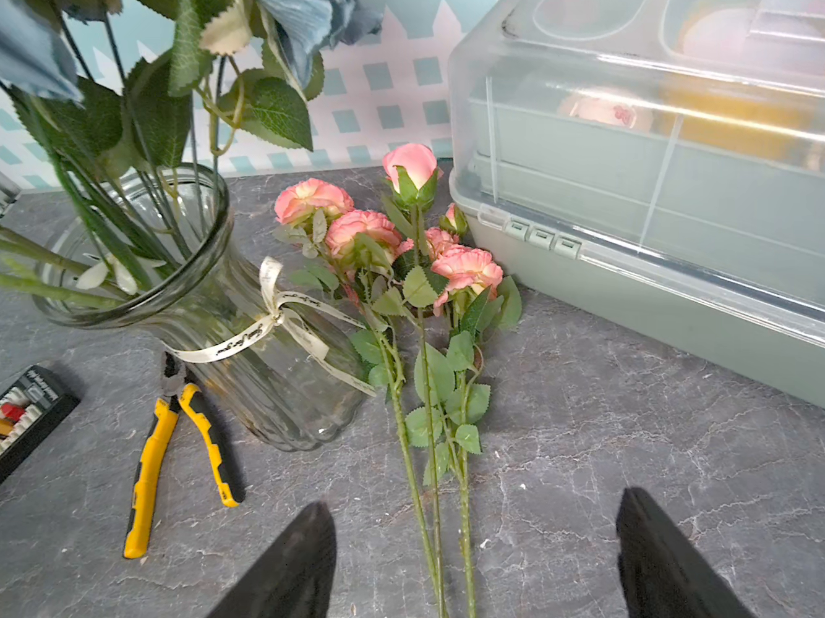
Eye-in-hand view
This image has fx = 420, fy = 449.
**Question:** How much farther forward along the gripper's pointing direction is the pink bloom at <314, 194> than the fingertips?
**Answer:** 35.8 cm

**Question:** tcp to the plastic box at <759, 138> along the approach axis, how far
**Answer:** 15.5 cm

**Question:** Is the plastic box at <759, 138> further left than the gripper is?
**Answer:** Nope

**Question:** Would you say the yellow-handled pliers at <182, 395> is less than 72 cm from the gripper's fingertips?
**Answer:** Yep

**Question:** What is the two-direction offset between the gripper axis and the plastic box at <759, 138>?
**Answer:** 14.3 cm to the right / 6.2 cm up

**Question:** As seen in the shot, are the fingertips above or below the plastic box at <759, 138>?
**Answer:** Below

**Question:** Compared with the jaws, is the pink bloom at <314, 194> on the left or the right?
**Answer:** Left

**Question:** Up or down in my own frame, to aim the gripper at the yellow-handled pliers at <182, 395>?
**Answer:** Down

